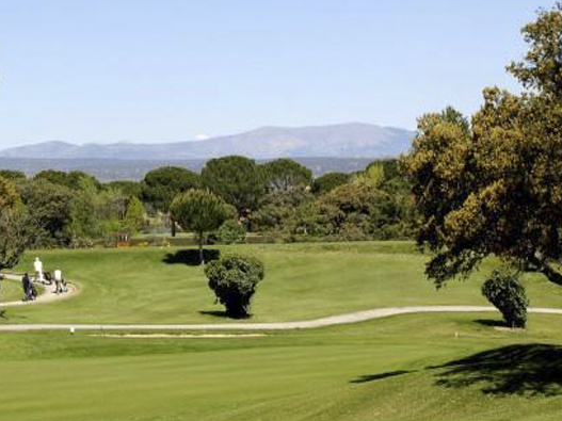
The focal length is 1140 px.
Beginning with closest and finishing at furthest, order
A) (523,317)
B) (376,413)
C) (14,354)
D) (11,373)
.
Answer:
1. (376,413)
2. (11,373)
3. (14,354)
4. (523,317)

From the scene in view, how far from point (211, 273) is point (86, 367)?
29.6m

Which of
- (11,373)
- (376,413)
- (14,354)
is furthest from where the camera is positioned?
(14,354)

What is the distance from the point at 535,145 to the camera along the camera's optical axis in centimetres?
3131

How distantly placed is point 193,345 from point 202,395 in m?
21.2

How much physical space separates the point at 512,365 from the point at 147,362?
505 inches

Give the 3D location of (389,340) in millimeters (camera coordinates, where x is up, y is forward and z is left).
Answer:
(-5935, 52848, -4906)

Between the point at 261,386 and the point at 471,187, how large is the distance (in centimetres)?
1015

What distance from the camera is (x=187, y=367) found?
38.9m

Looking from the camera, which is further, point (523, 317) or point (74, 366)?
point (523, 317)

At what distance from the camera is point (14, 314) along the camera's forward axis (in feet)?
231

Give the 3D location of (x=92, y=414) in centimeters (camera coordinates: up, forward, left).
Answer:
(-517, 2858, 477)

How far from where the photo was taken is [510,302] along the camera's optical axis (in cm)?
6254

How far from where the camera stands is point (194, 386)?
110 ft

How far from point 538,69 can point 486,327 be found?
1366 inches

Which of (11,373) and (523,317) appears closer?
(11,373)

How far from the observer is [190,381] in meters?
34.8

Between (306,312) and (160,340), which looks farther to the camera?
(306,312)

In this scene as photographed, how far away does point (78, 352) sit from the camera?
50018mm

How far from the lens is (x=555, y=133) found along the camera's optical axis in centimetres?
3050

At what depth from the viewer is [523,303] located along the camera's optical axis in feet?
207

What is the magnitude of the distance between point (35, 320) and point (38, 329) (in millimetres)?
8126

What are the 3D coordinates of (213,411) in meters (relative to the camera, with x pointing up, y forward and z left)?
(-5.19, 29.33, 1.73)
